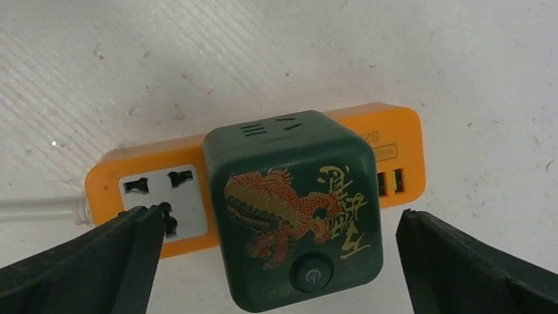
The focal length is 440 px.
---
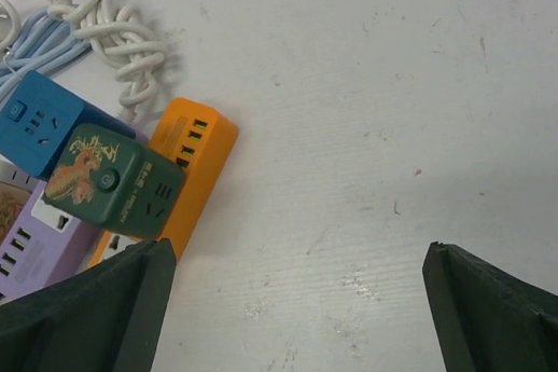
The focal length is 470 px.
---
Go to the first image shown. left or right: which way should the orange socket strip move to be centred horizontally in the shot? Left
